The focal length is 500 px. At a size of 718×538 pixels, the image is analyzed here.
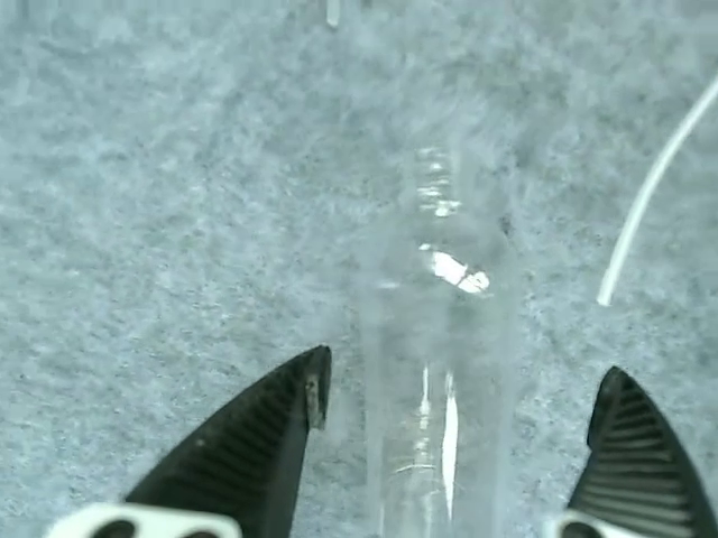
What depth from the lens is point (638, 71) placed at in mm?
135

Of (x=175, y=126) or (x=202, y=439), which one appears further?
(x=175, y=126)

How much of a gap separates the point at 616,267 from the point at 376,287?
73mm

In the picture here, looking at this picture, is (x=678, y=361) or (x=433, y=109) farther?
(x=678, y=361)

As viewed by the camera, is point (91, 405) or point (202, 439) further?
point (91, 405)

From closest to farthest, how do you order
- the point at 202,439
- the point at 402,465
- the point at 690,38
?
the point at 202,439 → the point at 690,38 → the point at 402,465

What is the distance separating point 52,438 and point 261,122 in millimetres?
134

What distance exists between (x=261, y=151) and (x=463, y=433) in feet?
0.374

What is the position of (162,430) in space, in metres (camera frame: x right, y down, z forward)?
(-0.072, 0.056, 0.175)

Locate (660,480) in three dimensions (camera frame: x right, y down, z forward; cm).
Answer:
(4.6, 3.4, 8.2)

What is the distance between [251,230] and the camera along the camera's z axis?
0.151 meters

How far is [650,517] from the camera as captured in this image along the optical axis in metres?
0.076

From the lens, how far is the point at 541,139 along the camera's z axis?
0.141 m

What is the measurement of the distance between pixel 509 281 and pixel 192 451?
104 mm

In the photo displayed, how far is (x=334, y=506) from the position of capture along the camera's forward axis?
186 mm

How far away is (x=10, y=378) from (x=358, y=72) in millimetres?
150

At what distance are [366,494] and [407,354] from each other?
0.059m

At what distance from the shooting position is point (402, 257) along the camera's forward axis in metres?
0.154

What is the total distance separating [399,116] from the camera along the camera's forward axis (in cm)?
14.0

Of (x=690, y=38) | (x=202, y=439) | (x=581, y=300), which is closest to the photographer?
(x=202, y=439)

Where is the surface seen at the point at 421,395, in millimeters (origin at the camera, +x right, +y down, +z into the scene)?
(17, 42, 170)

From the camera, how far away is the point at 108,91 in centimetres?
13.9

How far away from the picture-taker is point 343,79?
137 mm
